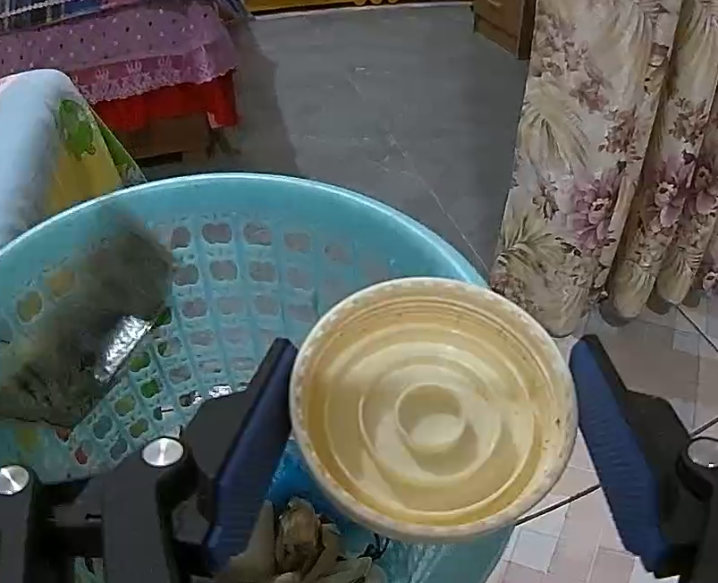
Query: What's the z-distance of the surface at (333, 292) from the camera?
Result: 29.4 cm
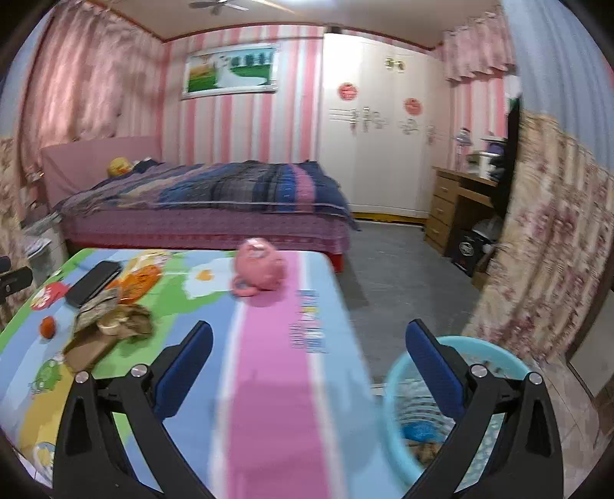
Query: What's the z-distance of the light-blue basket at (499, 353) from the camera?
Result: 24.1 cm
